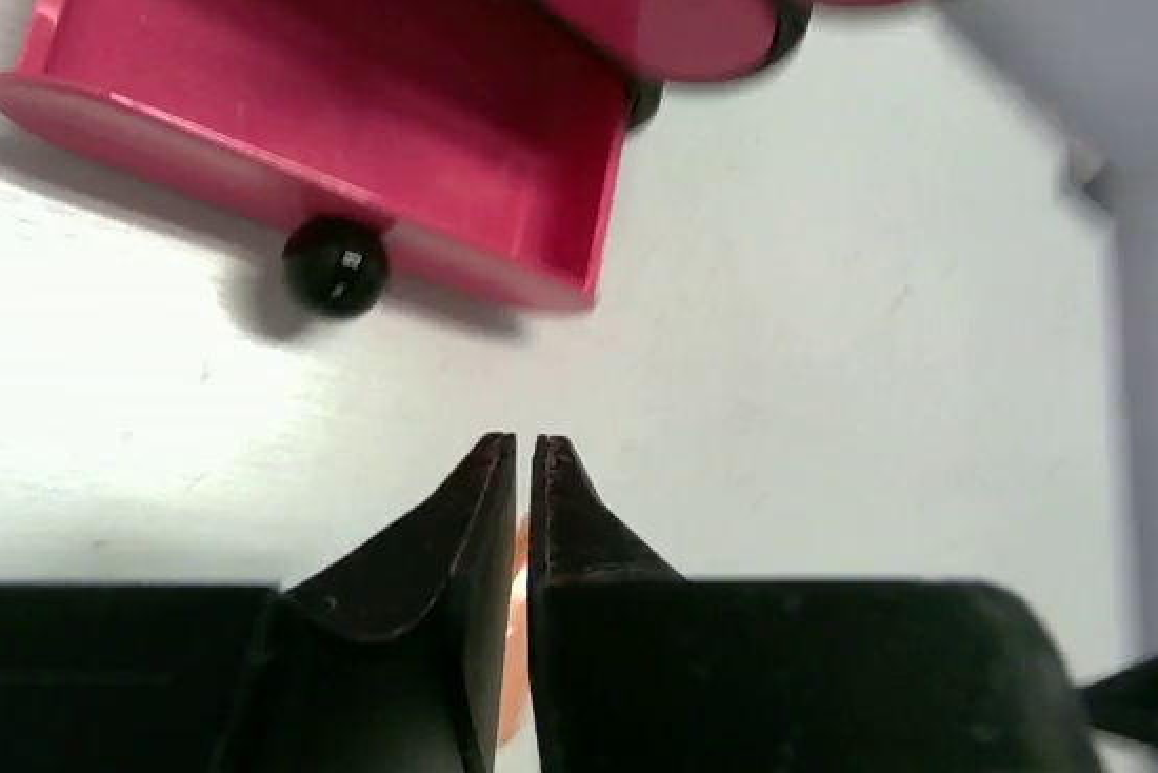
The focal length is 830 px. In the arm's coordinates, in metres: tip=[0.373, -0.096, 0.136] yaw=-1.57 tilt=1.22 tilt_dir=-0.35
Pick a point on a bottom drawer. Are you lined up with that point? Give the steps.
Bottom drawer: pixel (318, 121)
Going straight down, the gripper lands at: (244, 478)
Offset right in the picture ≈ 0.010 m
Offset up in the picture ≈ 0.111 m
Picture right, in the arm's axes = (cos(yaw), sin(yaw)) = (cos(-1.57), sin(-1.57)) = (0.001, -1.000)
Picture up, in the arm's axes = (-sin(yaw), cos(yaw)) = (1.000, 0.001)
Move = offset right * picture right + offset up * picture up = 0.010 * (0.001, -1.000) + 0.111 * (1.000, 0.001) = (0.111, -0.010) m
New position = tip + move = (0.373, -0.096) + (0.111, -0.010) = (0.484, -0.106) m
Length of the move = sqrt(0.111^2 + (-0.010)^2) = 0.111 m
Lined up (within 0.02 m)? 0.111 >= 0.02, so no
